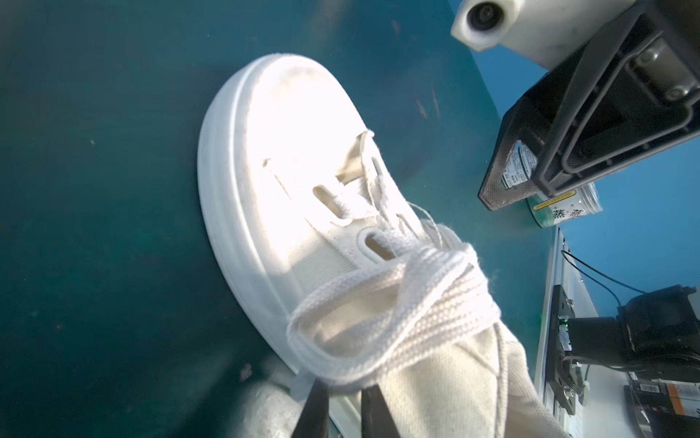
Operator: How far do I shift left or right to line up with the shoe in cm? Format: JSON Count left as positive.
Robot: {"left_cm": -0.5}
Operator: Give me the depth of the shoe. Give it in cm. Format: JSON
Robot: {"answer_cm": 8.2}
